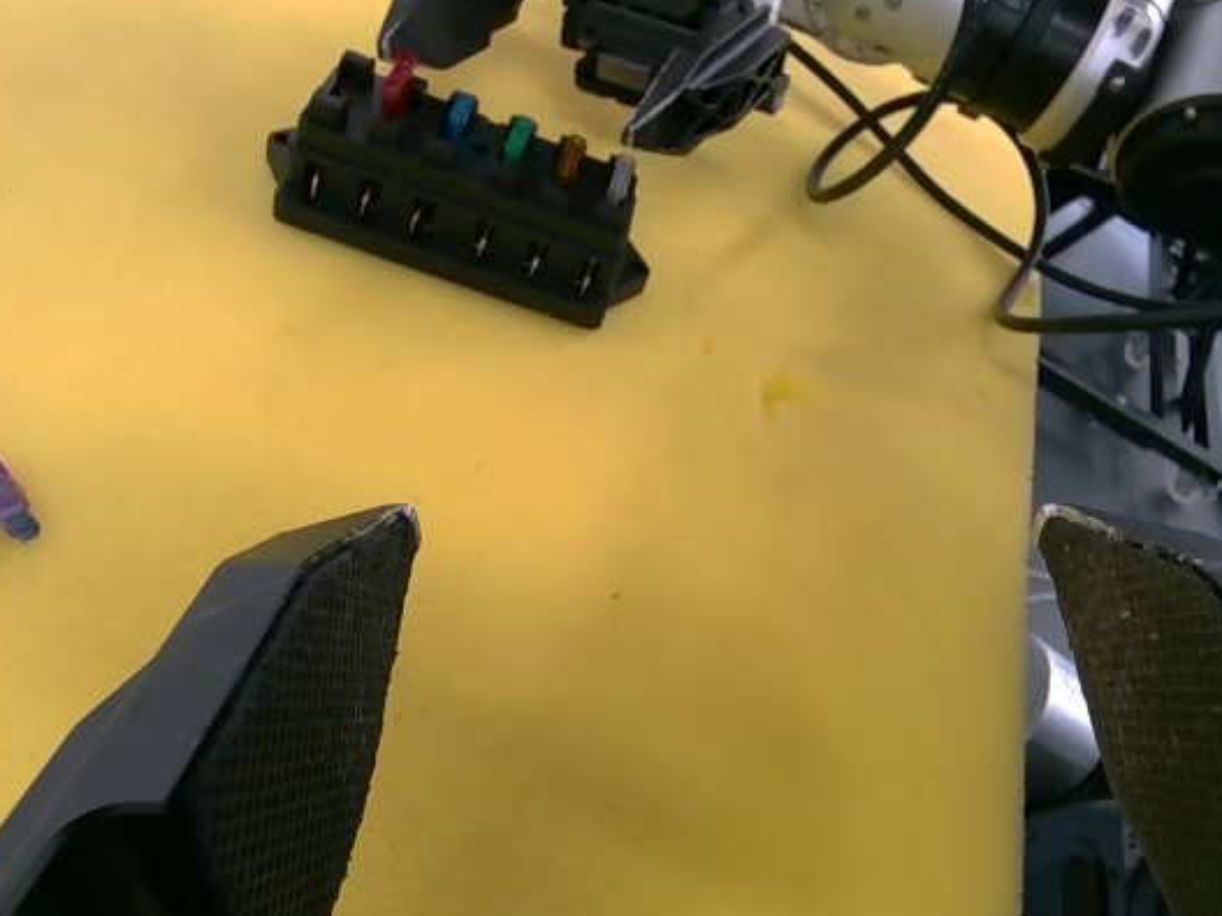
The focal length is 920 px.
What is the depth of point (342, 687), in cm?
8.0
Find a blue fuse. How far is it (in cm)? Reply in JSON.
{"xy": [464, 105], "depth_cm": 24.7}
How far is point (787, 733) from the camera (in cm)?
20.2
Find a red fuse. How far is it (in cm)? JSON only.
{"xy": [397, 93], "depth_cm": 24.1}
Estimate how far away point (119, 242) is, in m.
0.23
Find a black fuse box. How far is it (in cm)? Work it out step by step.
Position in the image: (418, 182)
Edge pixels: (294, 128), (633, 248)
Apparent size = √((633 - 294)² + (248 - 128)²) = 360 px
Actual size ≈ 9.4 cm
Distance from the camera = focal length · actual size / apparent size = 920 · 9.4 / 360 = 24.0 cm
